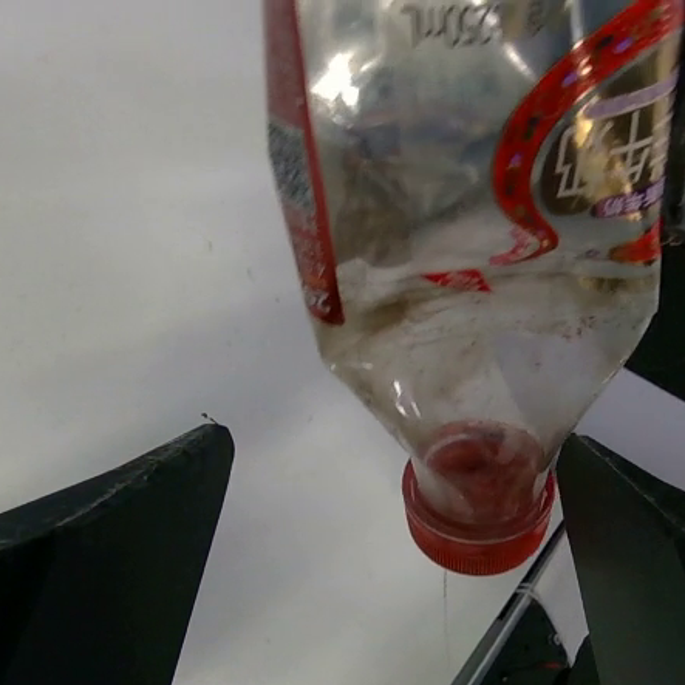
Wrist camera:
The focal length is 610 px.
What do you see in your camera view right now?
An empty, slightly crumpled clear plastic bottle is upside down near my dark gripper fingers, with a plain whitish surface behind it.
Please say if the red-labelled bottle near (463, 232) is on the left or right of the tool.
right
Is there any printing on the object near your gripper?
Yes, it has printed text and designs on it.
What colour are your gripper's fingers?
Black or very dark
